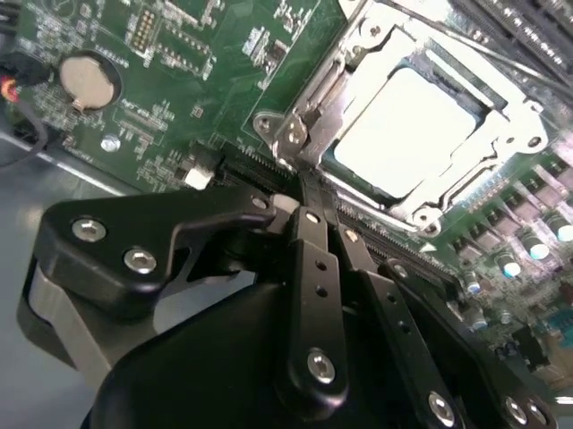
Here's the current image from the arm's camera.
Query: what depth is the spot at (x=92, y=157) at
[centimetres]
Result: Approximately 16.1 cm
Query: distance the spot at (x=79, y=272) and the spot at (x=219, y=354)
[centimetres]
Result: Approximately 3.0 cm
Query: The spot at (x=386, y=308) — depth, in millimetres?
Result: Approximately 87 mm
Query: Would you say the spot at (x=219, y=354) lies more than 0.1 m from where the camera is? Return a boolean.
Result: False
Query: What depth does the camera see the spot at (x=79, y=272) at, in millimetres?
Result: Approximately 66 mm
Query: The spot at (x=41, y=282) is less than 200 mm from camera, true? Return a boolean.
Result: True
